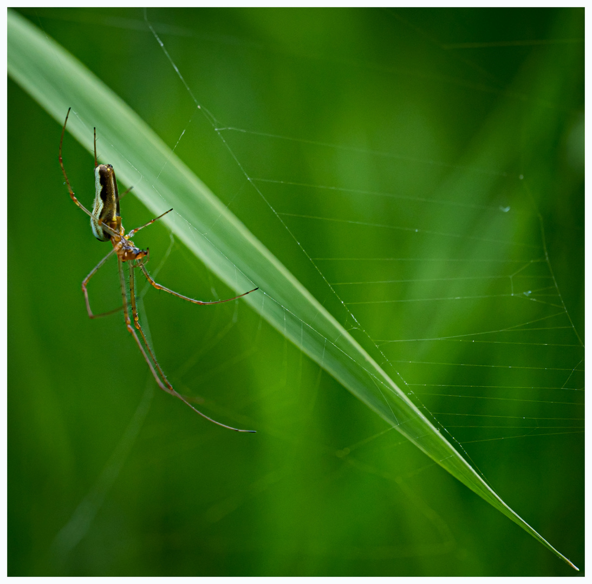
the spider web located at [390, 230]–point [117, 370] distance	32 millimetres
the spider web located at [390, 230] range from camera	49 millimetres
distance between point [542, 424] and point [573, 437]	4 millimetres
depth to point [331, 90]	48 millimetres
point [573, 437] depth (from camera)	49 millimetres
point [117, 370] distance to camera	52 millimetres
